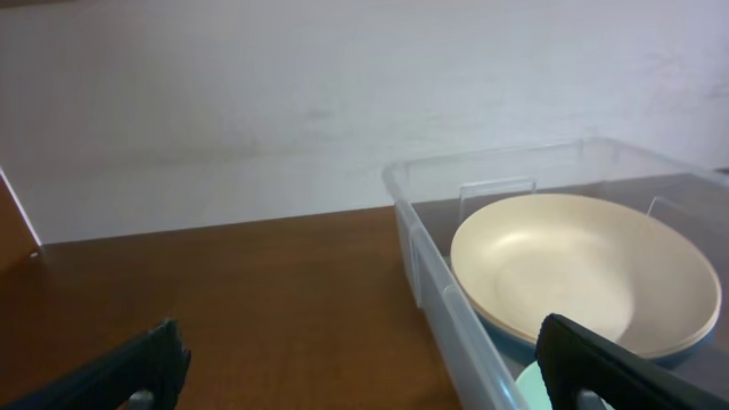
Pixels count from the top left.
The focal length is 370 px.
Question: lateral delta fingertips to the white bowl at x=567, y=255
A) 21.4 centimeters to the left
B) 21.4 centimeters to the right
Answer: B)

Question: L/R offset to the container at x=441, y=187 from the tips?
A) 9.0 centimeters to the right
B) 9.0 centimeters to the left
Answer: A)

Question: Compute the distance along the gripper's forward axis from the finger tips to the container at x=441, y=187.
A) 53.9 centimeters
B) 20.6 centimeters
C) 33.3 centimeters
Answer: C)

